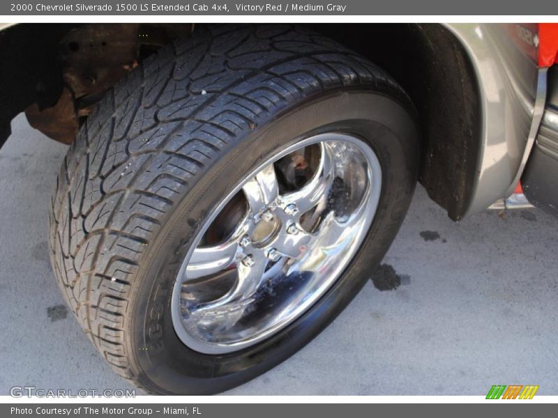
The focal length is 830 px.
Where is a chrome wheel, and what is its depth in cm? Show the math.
Position in the image: (276, 244)
Endpoints: (184, 342), (366, 145)
Span in pixels = sqrt((366 - 184)^2 + (342 - 145)^2) = 268 px
Physical span: about 58.8 cm
Distance from the camera = focal length * physical span / span in pixels = 830 * 58.8 / 268 = 182.1 cm
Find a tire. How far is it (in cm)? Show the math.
Position in the image: (200, 164)
Endpoints: (83, 326), (340, 44)
Span in pixels = sqrt((340 - 83)^2 + (326 - 44)^2) = 382 px
Physical span: about 71.6 cm
Distance from the camera = focal length * physical span / span in pixels = 830 * 71.6 / 382 = 155.6 cm
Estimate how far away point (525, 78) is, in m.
1.55
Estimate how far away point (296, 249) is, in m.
1.86
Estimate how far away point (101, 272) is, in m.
1.55
